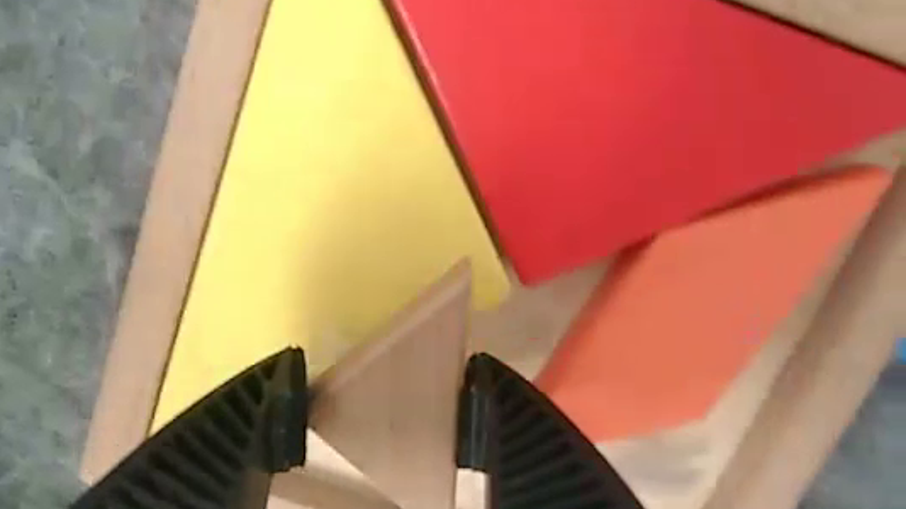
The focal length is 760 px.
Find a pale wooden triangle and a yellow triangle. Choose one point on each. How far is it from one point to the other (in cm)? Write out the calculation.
Pale wooden triangle: at (406, 428), depth ≈ 11.9 cm
Yellow triangle: at (314, 224), depth ≈ 13.2 cm
Gap across the image ≈ 3.6 cm
Depth gap = 13.2 - 11.9 = 1.3 cm
Straight-line distance = √(gap across the image² + depth gap²) = √(3.6² + 1.3²) = 3.8 cm
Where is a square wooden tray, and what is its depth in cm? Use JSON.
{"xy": [185, 189], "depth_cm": 13.3}
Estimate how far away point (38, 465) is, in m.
0.154
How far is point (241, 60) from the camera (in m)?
0.125
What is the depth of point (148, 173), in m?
0.137
